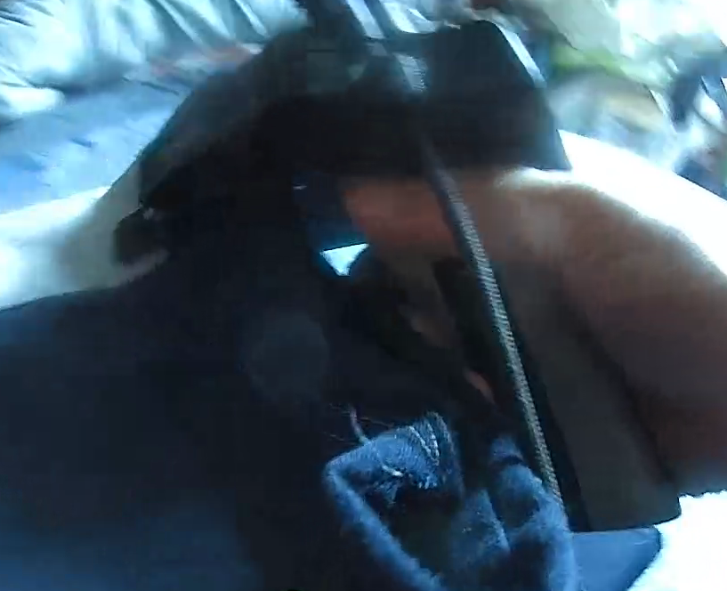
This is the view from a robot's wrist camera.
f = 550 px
If you measured from the camera, would the spot at pixel (507, 52) or the navy garment at (84, 429) be closer? Tell me briefly.
the spot at pixel (507, 52)
Estimate the distance between the camera and the spot at pixel (4, 470). Answer in cm. Tell me briefly.
Looks like 20.8 cm.
I want to know how far the spot at pixel (270, 111) is from the camera. Answer in cm. Tell me briefly.
Close to 11.2 cm.
If I'm looking through this camera, how far away is the spot at pixel (542, 363)? Answer in cm. Tell me briefly.
Roughly 11.2 cm from the viewpoint.
